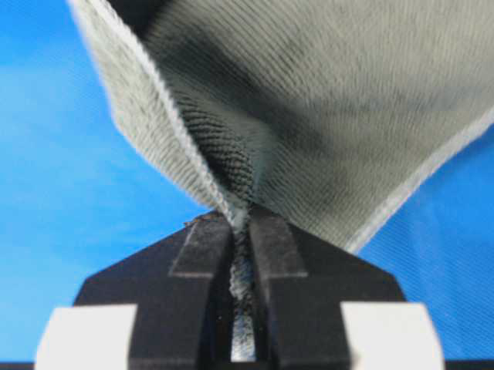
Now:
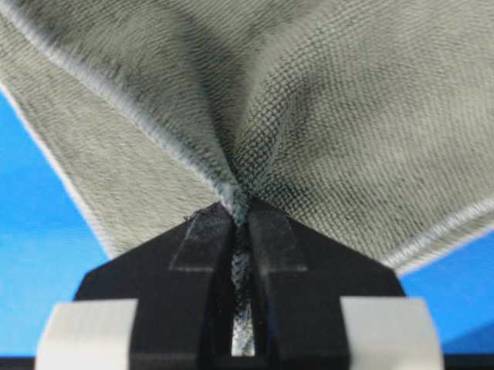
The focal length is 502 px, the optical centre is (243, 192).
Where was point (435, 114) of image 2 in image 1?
out of view
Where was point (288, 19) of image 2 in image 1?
out of view
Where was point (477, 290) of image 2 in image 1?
out of view
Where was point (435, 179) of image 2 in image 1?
out of view
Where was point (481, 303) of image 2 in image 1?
out of view
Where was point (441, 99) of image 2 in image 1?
out of view
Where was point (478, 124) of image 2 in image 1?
out of view
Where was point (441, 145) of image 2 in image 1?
out of view
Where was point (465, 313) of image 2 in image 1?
out of view
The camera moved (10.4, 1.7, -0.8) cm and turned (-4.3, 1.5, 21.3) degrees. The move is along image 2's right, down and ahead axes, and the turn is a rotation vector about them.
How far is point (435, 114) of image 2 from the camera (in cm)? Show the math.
In image 1: out of view, so can't triangulate
Depth ≈ 19.2 cm
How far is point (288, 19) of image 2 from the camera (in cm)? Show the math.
In image 1: out of view, so can't triangulate
Depth ≈ 18.6 cm
